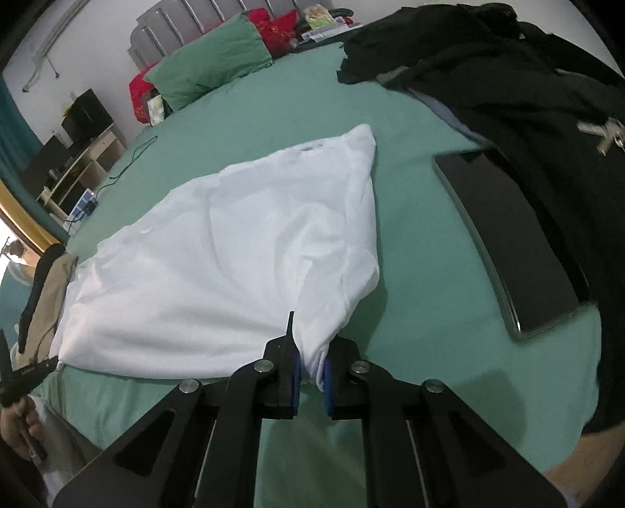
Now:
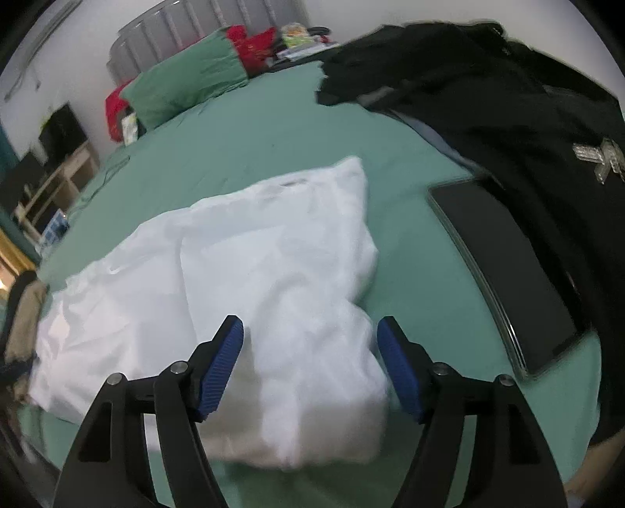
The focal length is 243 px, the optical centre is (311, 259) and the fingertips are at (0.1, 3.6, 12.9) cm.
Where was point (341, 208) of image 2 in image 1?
[351, 166]
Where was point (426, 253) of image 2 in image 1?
[428, 211]
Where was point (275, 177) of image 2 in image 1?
[296, 145]
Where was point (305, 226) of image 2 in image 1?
[319, 182]
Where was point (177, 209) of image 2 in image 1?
[206, 175]
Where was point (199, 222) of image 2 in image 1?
[227, 184]
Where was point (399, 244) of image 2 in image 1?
[403, 202]
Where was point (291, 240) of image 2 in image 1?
[307, 194]
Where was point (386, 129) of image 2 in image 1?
[400, 105]
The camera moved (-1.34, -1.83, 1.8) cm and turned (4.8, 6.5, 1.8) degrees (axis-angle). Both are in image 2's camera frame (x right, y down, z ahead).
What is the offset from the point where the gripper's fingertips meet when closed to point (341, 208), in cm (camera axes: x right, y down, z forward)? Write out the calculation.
Same point in image 1: (351, 166)
Lens distortion: too large to triangulate
Estimated depth: about 17.8 cm
Right of the camera = (x - centre x) * depth / focal length = (341 - 311) * 17.8 / 243 = 2.2 cm
Down from the camera = (y - centre y) * depth / focal length = (208 - 259) * 17.8 / 243 = -3.7 cm
Offset = (right, down, depth) - fingertips = (2.2, -3.7, 17.8) - (0.1, 3.6, 12.9) = (2.1, -7.3, 4.9) cm
Between the fingers? no
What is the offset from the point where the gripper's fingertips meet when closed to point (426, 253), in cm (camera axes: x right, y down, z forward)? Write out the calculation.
Same point in image 1: (428, 211)
Lens distortion: noticeable, but triangulation still works here
Corrected for the turn = (428, 211) rotated by (-4.8, -6.5, -1.8) degrees = (393, 231)
Parallax in x = 393 - 426 = -33 px
Pixels from centre = 393 - 311 = 82 px
Depth = (focal length * move right - pixels from centre * move ahead) / parallax = (243 * (-1.34) - 82 * 1.8) / (-33) = (-325.62 - 147.6) / (-33) = -473.22 / (-33) = 14.3 cm
Right of the camera: about 7.3 cm
Down from the camera: about -0.4 cm
Offset = (right, down, depth) - fingertips = (7.3, -0.4, 14.3) - (0.1, 3.6, 12.9) = (7.2, -4.0, 1.4) cm
Between the fingers? no
